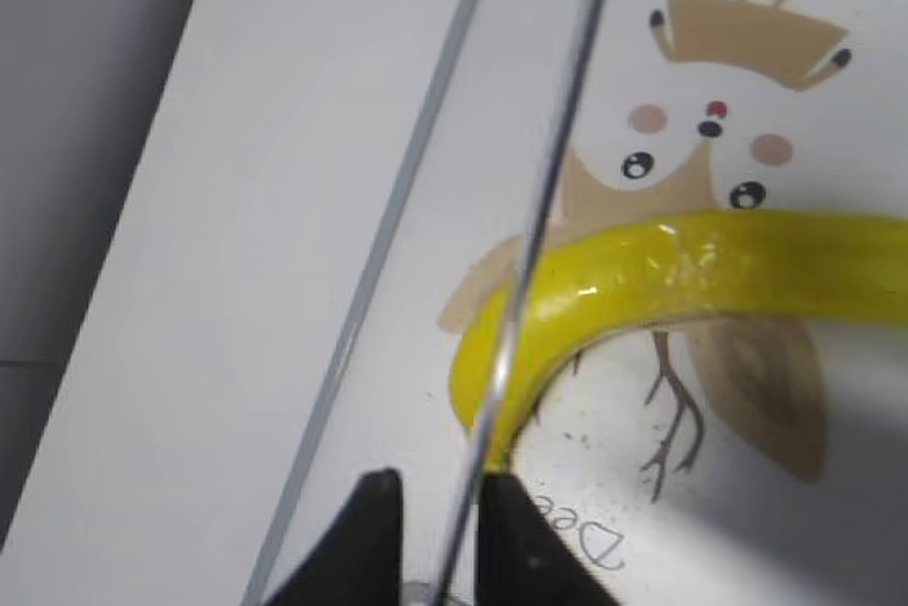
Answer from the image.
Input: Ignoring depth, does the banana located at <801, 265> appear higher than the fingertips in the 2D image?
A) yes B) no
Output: A
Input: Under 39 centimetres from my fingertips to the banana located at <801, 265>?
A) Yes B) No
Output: A
